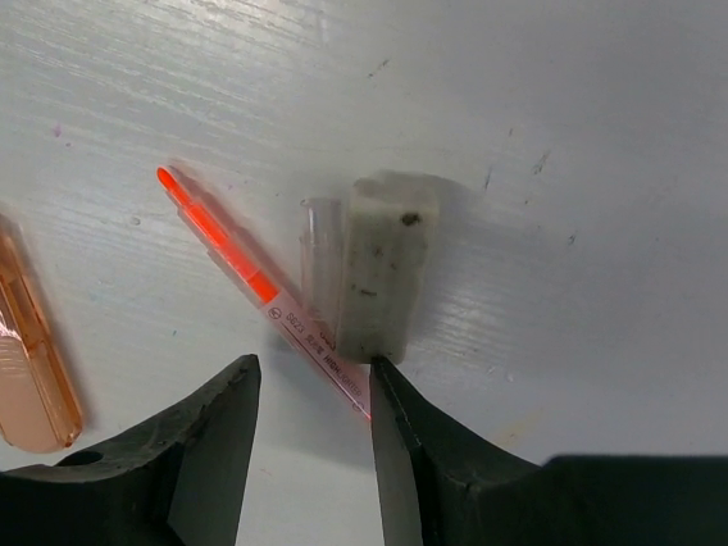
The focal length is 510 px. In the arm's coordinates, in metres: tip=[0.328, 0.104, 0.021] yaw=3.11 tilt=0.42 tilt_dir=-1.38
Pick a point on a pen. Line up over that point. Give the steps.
Pen: pixel (233, 253)
Where the gripper would land: (315, 355)
Error right in the image ≈ -0.022 m
Error up in the image ≈ 0.033 m
Image right, in the arm's axes = (cos(yaw), sin(yaw)) = (cos(3.11), sin(3.11)) = (-1.000, 0.032)
Image up, in the arm's axes = (-sin(yaw), cos(yaw)) = (-0.032, -1.000)
Move = error right × image right + error up × image up = -0.022 × (-1.000, 0.032) + 0.033 × (-0.032, -1.000) = (0.021, -0.034) m
Target = tip + move = (0.328, 0.104) + (0.021, -0.034) = (0.349, 0.070) m
Length of the move = √(0.021² + (-0.034)²) = 0.040 m
Lined up already (within 0.02 m)? 0.040 ≥ 0.02, so no
